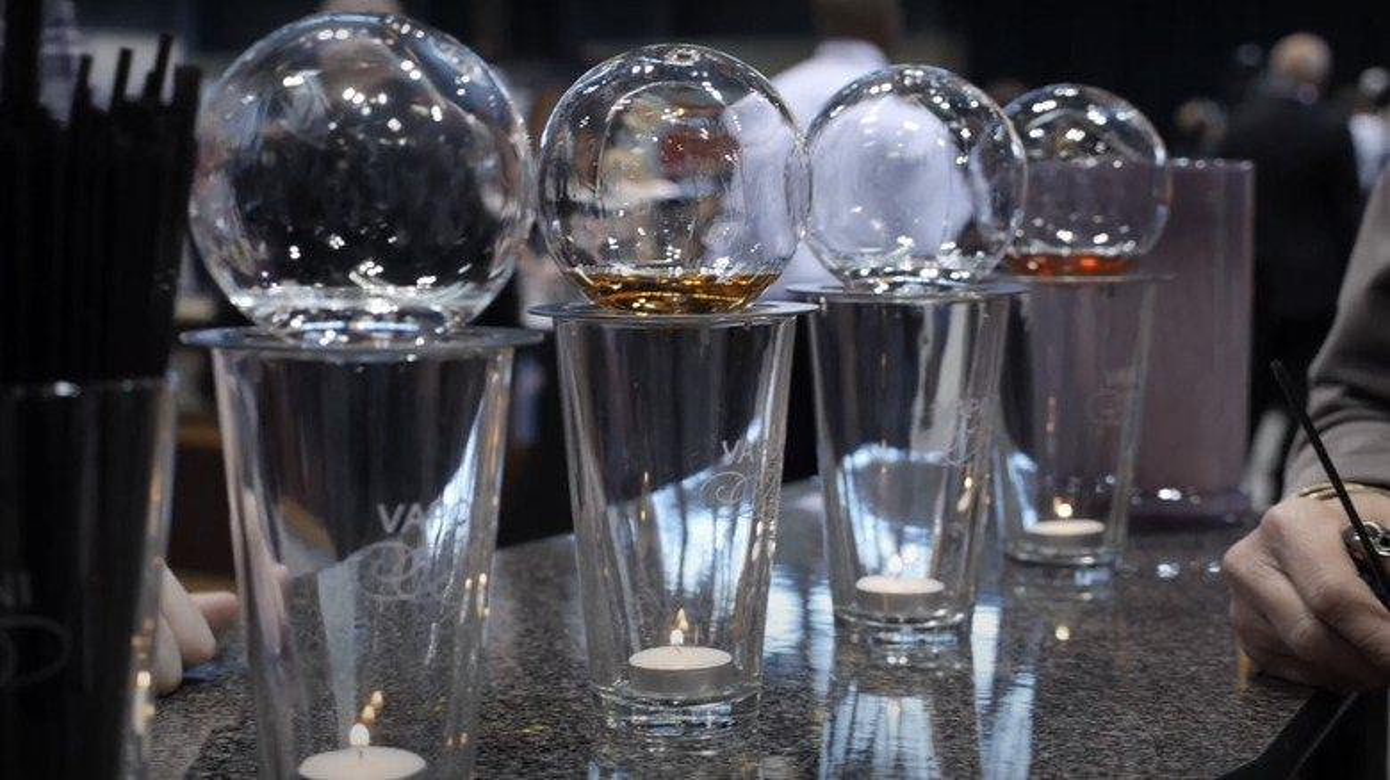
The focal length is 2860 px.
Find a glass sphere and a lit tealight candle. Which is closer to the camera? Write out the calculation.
Glass sphere: pixel (362, 180), depth ≈ 86.8 cm
Lit tealight candle: pixel (679, 670), depth ≈ 100.8 cm
Comparison: 86.8 < 100.8
Closer to the camera: glass sphere
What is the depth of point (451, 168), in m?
0.873
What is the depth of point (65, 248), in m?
0.785
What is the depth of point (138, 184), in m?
0.798
